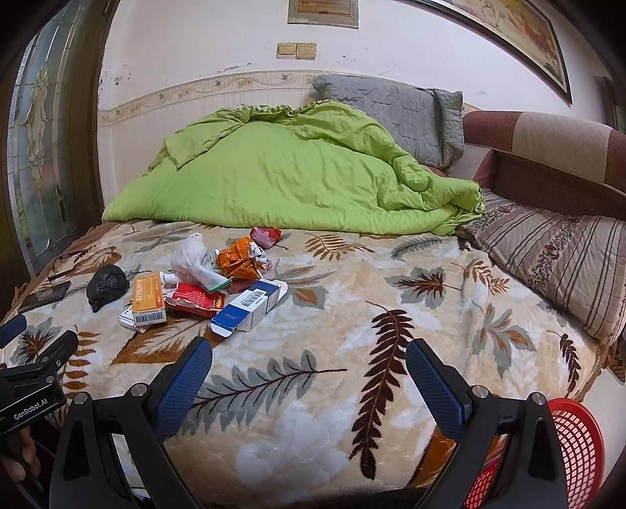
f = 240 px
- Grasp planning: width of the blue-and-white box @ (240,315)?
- Around 4.1 cm
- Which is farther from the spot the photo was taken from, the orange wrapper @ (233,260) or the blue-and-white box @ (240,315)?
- The orange wrapper
